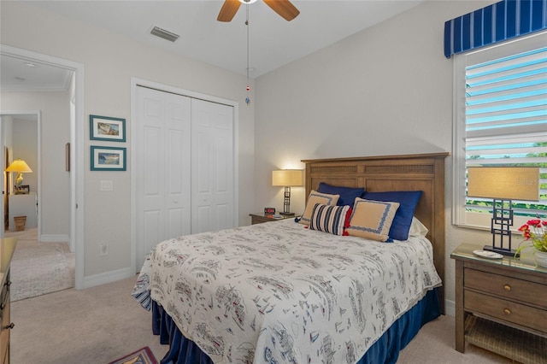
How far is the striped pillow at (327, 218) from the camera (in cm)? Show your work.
Endpoints: (312, 213), (349, 222)
Physical size: about 35.6 cm
Apparent size = sqrt((349 - 312)^2 + (222 - 213)^2) = 38 px
Focal length: about 270 px
Distance = focal length * physical size / apparent size = 270 * 35.6 / 38 = 252.9 cm
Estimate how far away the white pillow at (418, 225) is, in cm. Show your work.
Endpoints: (415, 217), (415, 236)
Physical size: about 17.9 cm
Apparent size = 236 - 217 = 19 px
Distance = focal length * physical size / apparent size = 270 * 17.9 / 19 = 254.4 cm
